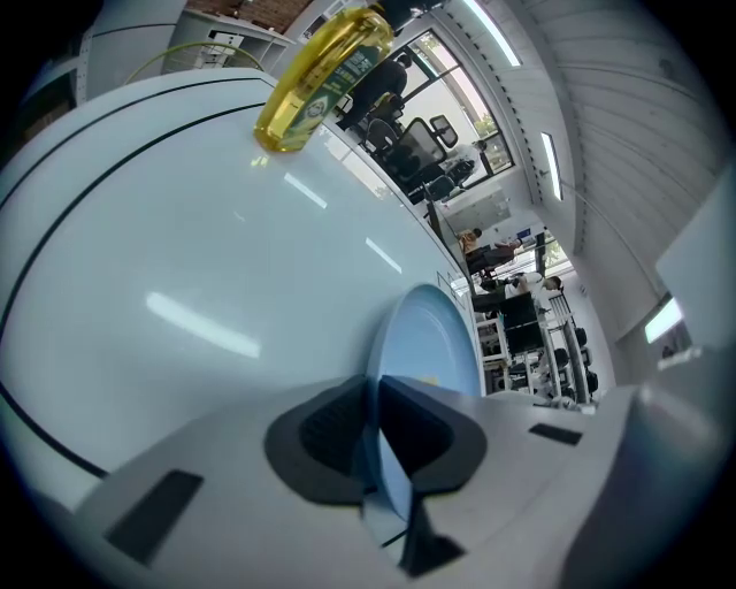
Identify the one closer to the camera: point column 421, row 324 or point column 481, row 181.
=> point column 421, row 324
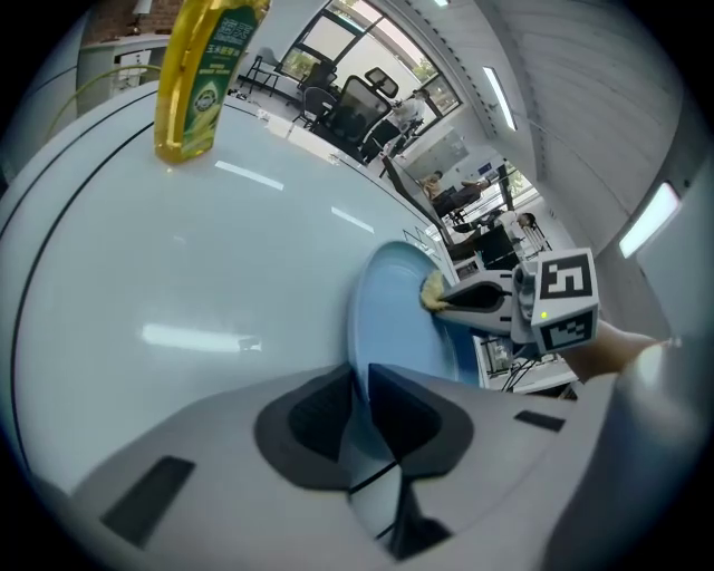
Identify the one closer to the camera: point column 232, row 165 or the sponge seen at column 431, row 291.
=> point column 232, row 165
